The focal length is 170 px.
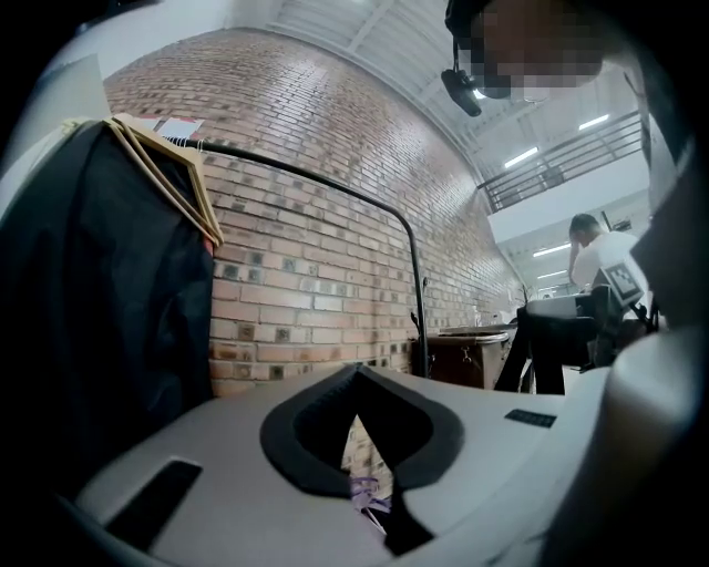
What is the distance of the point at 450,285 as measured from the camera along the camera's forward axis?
119.2 cm

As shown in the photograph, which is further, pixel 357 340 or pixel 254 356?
pixel 357 340

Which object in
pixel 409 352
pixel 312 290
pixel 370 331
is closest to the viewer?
pixel 312 290

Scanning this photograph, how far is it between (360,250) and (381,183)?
554mm

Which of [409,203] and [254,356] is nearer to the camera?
[254,356]

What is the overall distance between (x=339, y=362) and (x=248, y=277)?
0.44 meters

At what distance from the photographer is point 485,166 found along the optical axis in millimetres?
3734

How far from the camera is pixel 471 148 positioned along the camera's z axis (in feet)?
11.83

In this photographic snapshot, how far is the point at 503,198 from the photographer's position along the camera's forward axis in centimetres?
297.9

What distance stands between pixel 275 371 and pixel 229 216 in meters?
0.55

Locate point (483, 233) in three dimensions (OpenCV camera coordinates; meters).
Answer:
(2.091, -0.816, 2.297)

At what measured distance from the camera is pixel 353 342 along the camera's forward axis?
2.132ft

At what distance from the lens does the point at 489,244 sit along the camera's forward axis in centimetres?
239.6

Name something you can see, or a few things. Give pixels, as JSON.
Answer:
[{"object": "wooden hanger", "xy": [178, 178]}]

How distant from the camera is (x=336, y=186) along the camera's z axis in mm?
497

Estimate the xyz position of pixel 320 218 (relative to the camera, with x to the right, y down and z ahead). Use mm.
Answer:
(-149, -274, 679)

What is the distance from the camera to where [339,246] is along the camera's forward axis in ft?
2.31

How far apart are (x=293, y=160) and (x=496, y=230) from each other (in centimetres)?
419.1
